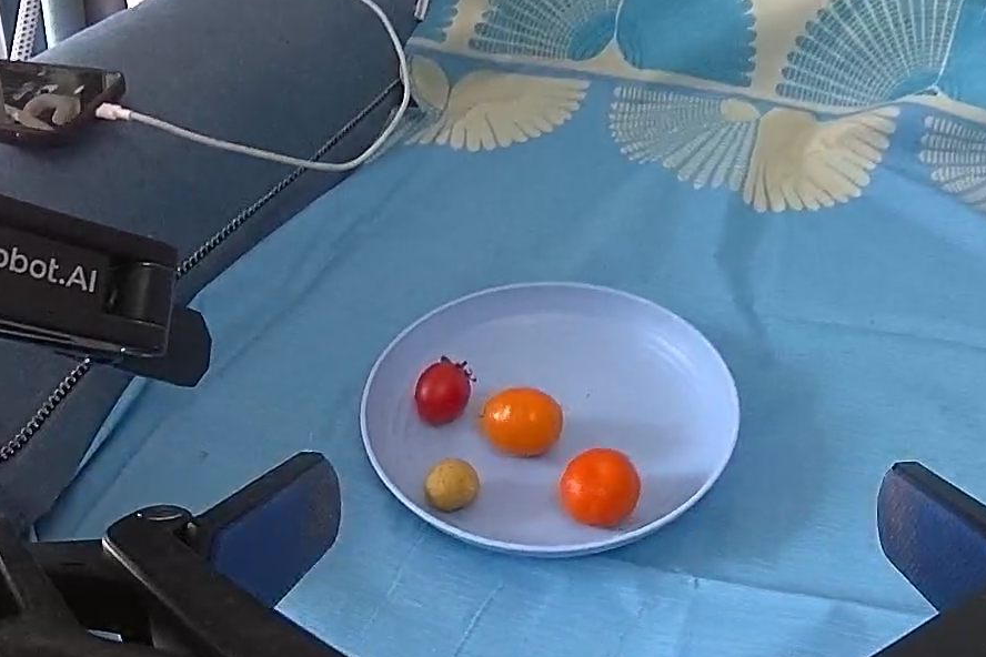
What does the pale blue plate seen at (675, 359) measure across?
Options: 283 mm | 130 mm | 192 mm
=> 192 mm
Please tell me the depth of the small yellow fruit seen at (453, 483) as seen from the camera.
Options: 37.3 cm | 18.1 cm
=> 37.3 cm
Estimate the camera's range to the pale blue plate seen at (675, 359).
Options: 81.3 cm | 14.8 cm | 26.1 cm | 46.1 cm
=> 46.1 cm
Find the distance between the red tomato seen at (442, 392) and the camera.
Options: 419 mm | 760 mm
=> 419 mm
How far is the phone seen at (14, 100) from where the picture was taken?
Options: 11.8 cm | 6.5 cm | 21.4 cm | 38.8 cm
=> 38.8 cm
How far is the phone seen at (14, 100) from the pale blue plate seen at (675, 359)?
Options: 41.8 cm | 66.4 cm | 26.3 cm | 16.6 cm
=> 41.8 cm
